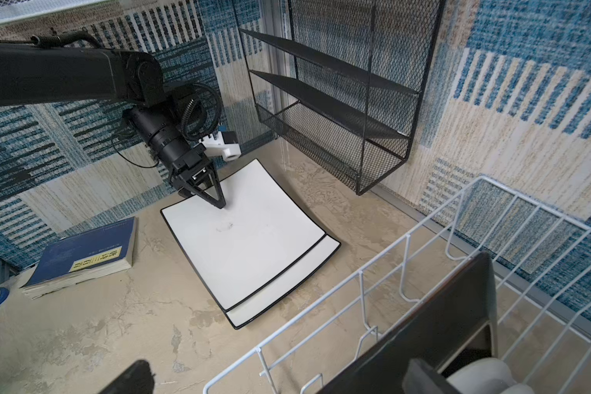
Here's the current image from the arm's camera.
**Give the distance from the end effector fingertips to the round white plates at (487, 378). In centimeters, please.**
16.8

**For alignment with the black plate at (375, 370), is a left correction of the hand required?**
no

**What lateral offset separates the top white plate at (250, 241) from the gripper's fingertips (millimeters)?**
left: 49

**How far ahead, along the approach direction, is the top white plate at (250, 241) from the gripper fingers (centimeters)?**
36.0

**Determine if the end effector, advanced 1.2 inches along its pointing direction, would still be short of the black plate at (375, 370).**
yes

